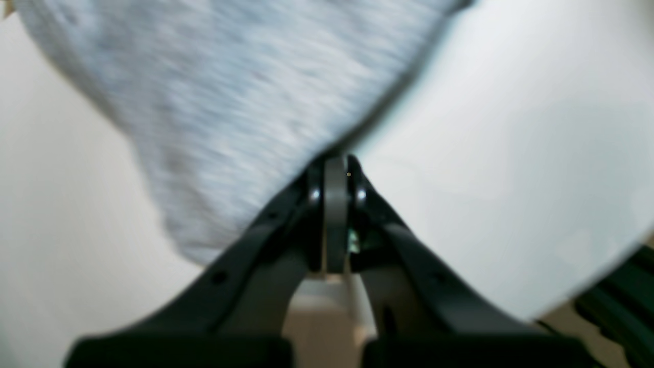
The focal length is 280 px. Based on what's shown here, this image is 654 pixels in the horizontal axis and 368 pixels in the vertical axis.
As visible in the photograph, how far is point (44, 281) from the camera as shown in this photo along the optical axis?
0.622ft

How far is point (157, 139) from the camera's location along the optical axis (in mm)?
140

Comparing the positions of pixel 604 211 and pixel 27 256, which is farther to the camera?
pixel 27 256

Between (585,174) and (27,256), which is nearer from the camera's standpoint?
(585,174)

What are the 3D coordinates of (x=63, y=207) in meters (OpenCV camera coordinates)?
(-0.171, 0.013, 0.173)

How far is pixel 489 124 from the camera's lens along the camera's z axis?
0.11m

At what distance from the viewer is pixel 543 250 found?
0.377 ft

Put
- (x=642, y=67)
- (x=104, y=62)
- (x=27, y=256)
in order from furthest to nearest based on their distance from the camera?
(x=27, y=256) → (x=104, y=62) → (x=642, y=67)

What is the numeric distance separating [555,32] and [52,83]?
25.1 centimetres

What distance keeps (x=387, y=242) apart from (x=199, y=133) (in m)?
0.10

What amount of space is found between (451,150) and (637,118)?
65 millimetres

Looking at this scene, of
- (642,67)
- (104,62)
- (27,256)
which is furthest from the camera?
(27,256)

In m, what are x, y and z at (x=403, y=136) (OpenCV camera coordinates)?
(0.030, -0.022, 0.120)

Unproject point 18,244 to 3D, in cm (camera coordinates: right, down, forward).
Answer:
(-22.0, 4.0, 19.0)

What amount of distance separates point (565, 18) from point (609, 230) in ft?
0.27

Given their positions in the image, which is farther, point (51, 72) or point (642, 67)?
point (51, 72)

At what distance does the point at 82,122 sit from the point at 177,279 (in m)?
0.11

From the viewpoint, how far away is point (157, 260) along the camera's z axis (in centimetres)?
16.4

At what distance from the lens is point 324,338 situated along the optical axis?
5.74 inches

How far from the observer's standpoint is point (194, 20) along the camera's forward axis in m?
0.12

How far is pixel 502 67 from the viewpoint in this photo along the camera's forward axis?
10.7 cm

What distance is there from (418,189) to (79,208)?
0.659 ft

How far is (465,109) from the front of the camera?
0.11 metres
